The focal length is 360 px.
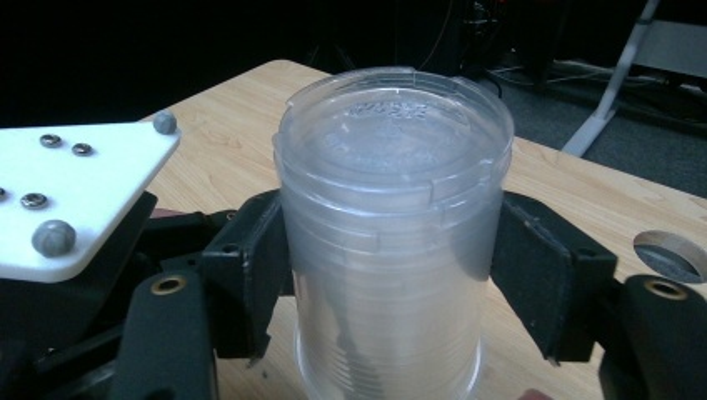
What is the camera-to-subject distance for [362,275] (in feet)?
0.269

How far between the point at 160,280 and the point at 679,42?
1649 millimetres

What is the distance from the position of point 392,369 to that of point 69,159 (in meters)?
0.105

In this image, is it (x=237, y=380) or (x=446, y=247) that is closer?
(x=446, y=247)

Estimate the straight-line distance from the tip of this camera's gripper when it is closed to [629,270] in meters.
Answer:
0.250

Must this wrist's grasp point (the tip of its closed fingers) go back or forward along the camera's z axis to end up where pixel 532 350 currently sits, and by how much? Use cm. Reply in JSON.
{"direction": "forward", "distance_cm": 11.3}

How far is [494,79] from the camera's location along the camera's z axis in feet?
5.878

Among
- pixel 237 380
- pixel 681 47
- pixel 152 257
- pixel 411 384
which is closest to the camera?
pixel 411 384

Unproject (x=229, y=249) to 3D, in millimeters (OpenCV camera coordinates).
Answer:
(-24, 10, 71)

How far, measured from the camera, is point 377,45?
1563mm

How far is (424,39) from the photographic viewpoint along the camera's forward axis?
1.445 m

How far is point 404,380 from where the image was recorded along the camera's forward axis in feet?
0.328

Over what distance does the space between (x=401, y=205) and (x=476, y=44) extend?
1809 mm

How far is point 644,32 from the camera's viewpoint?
1.203 m

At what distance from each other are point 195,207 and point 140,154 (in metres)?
0.244

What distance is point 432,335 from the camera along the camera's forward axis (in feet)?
0.310

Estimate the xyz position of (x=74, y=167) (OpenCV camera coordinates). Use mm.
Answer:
(-75, -9, 97)

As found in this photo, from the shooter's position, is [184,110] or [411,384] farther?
[184,110]

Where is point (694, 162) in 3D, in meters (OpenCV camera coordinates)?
(1.205, -0.131, 1.271)

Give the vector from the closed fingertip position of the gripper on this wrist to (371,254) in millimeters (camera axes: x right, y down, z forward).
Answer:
(-5, 5, -34)

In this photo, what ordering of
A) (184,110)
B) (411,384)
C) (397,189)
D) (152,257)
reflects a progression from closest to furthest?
(397,189) < (411,384) < (152,257) < (184,110)

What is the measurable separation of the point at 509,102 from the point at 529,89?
17.4 centimetres

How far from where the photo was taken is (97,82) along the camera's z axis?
31.91 inches

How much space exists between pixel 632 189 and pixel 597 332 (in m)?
0.331

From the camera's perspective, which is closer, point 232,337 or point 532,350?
point 232,337

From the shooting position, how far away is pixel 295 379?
0.221 meters

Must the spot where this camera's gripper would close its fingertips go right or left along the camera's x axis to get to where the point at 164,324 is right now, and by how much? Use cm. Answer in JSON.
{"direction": "left", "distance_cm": 3.8}
